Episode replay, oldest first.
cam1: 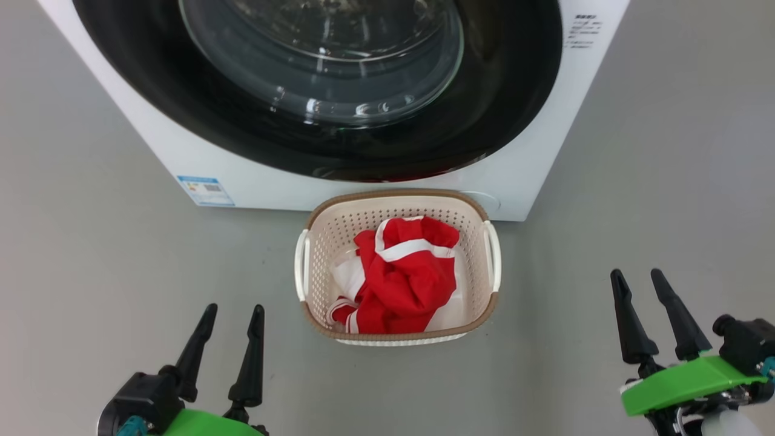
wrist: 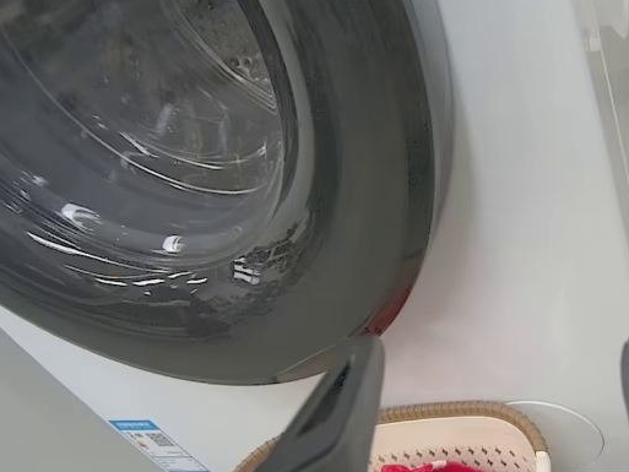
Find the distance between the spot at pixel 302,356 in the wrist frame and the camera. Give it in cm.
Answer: Maybe 42.6 centimetres.
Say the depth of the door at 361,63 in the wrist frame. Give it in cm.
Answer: Approximately 27.3 centimetres.
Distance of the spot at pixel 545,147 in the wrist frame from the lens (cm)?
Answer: The camera is 29.8 centimetres from the spot at pixel 545,147 in the wrist frame.
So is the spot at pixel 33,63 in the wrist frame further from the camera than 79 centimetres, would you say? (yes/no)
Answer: no
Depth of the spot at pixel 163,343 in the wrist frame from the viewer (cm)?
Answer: It's about 48.9 centimetres away.
